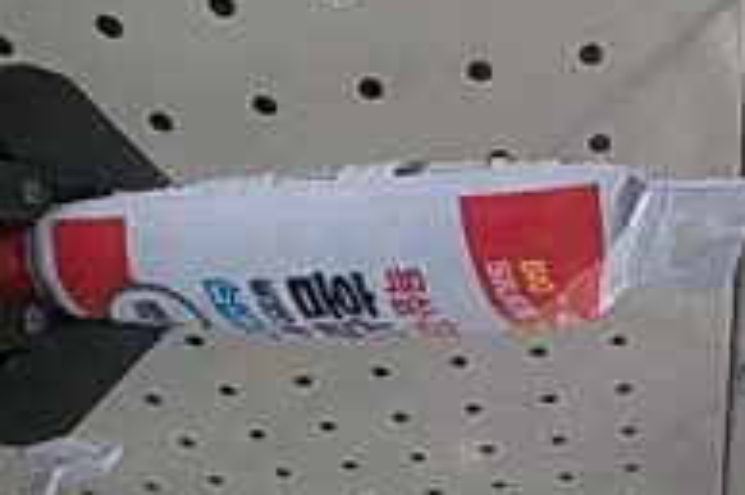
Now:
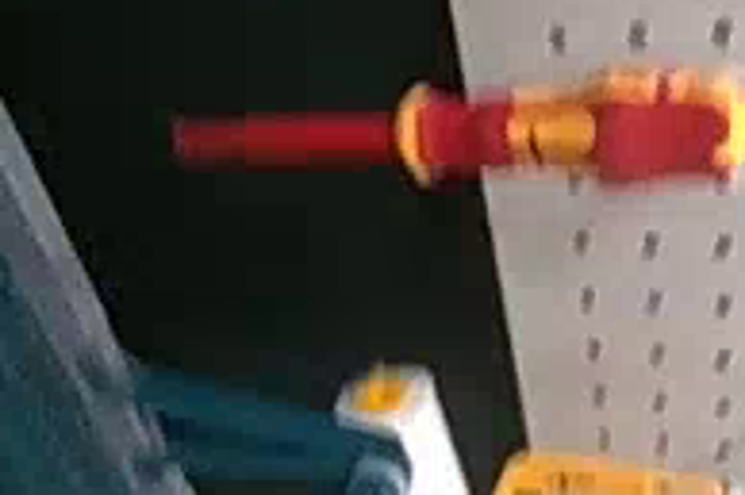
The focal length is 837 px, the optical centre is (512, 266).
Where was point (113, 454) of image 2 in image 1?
out of view
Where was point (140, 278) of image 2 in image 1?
out of view
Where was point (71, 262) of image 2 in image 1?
out of view
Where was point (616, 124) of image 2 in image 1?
out of view
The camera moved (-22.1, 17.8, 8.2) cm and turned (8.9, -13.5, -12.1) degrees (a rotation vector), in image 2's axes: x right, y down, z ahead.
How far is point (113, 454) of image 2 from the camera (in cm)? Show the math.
In image 1: out of view, so can't triangulate
Estimated depth ≈ 32.7 cm
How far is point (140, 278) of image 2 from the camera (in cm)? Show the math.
In image 1: out of view, so can't triangulate
Estimated depth ≈ 45.9 cm
